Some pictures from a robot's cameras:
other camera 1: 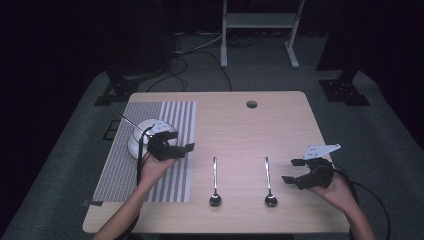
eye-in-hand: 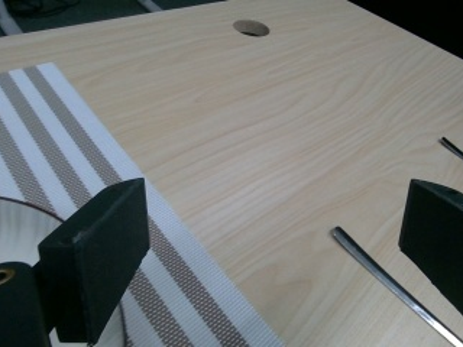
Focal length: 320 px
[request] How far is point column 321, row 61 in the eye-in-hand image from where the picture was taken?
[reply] I'd say 38.4 centimeters.
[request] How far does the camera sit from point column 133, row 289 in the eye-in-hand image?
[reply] Estimated at 17.8 centimeters.
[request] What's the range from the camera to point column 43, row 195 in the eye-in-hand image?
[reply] The depth is 21.1 centimeters.
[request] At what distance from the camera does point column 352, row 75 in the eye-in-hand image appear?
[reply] That's 37.2 centimeters.
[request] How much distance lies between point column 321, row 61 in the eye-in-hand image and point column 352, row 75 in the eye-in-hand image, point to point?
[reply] 4.2 centimeters or so.
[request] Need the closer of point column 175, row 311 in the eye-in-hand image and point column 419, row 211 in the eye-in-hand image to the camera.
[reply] Point column 419, row 211 in the eye-in-hand image is the nearer one.
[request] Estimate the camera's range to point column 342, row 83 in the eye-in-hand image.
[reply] About 35.7 centimeters.
